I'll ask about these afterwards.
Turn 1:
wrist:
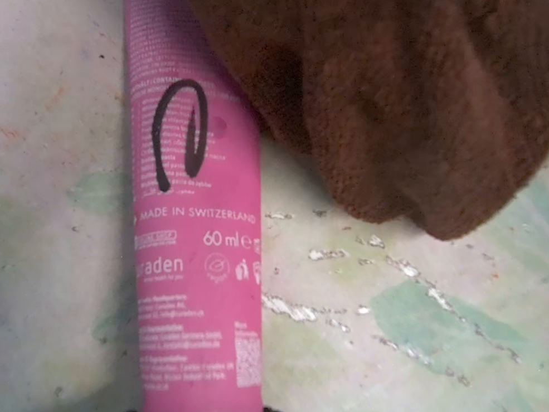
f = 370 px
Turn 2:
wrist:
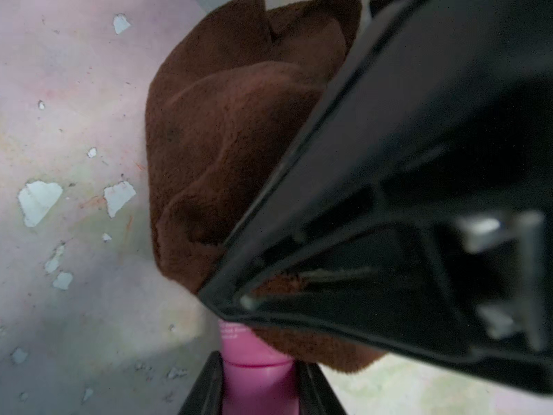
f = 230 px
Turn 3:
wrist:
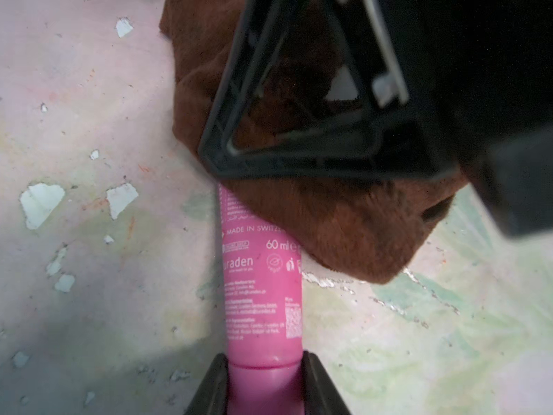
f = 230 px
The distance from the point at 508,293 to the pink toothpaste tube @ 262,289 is 129 mm.
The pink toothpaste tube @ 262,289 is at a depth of 85 mm.
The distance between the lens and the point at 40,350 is 87 mm.
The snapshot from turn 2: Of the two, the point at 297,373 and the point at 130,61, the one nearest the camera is the point at 297,373.
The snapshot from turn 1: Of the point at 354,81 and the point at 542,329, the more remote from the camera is the point at 542,329.
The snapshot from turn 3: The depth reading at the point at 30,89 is 114 mm.
